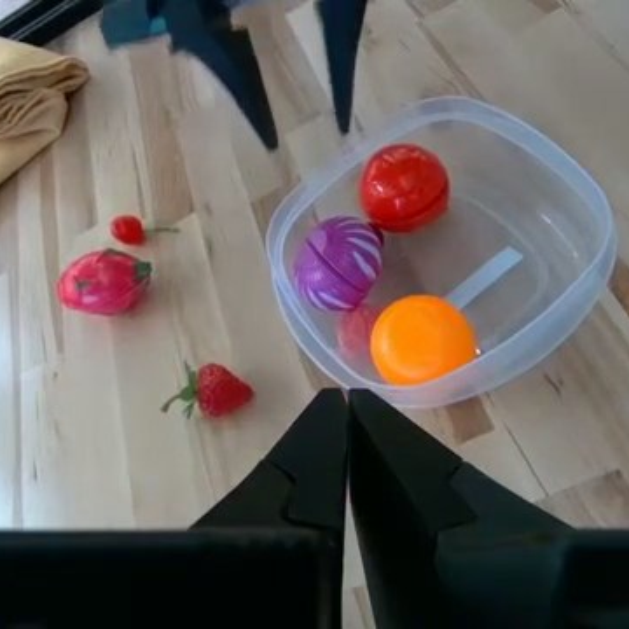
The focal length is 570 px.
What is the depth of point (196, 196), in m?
0.449
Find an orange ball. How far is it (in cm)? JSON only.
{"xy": [420, 338], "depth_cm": 27.5}
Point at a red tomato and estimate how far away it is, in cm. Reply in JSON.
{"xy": [406, 186], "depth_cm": 31.8}
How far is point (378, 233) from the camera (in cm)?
33.1
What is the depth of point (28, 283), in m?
0.482
